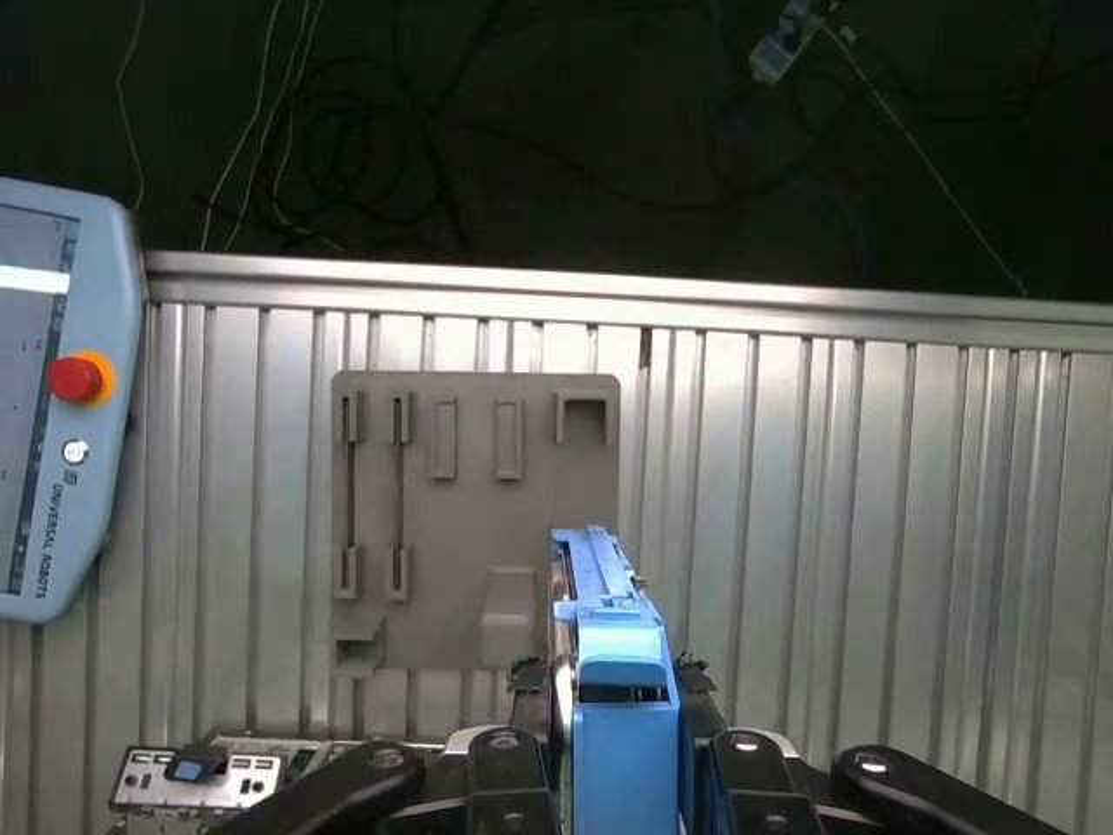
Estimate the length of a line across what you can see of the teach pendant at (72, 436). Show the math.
True size ≈ 27.9 cm
Edge pixels: (72, 190), (72, 599)
Apparent size = 599 - 190 = 409 px
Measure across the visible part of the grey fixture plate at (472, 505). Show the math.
True size ≈ 22.6 cm
Edge pixels: (464, 677), (470, 373)
Apparent size = √((470 - 464)² + (677 - 373)²) = 304 px
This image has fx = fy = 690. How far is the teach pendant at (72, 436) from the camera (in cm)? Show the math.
Distance = focal length × true size / apparent size = 690 × 27.9 / 409 = 47.1 cm
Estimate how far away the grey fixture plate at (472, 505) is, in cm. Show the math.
Distance = focal length × true size / apparent size = 690 × 22.6 / 304 = 51.3 cm
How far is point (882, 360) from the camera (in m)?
0.51
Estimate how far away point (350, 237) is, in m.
1.32
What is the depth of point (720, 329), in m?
0.51
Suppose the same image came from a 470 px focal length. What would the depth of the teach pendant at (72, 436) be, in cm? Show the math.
Distance = focal length × true size / apparent size = 470 × 27.9 / 409 = 32.1 cm
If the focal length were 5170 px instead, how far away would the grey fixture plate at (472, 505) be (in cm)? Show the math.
Distance = focal length × true size / apparent size = 5170 × 22.6 / 304 = 384.3 cm
